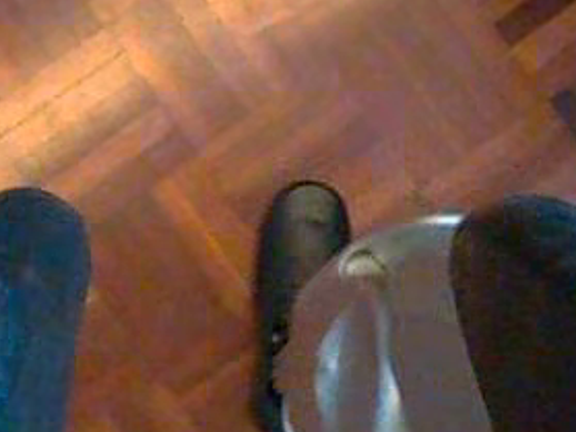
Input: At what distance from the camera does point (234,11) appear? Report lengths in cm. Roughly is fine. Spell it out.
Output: sixty-five centimetres
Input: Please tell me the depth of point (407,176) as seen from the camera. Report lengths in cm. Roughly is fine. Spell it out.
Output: sixty-seven centimetres
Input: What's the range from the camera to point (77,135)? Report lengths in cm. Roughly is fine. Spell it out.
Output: sixty-four centimetres
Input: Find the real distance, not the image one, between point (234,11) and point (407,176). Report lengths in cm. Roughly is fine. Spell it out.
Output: nineteen centimetres
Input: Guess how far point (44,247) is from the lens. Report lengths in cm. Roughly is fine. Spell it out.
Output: eight centimetres
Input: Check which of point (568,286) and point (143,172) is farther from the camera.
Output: point (143,172)
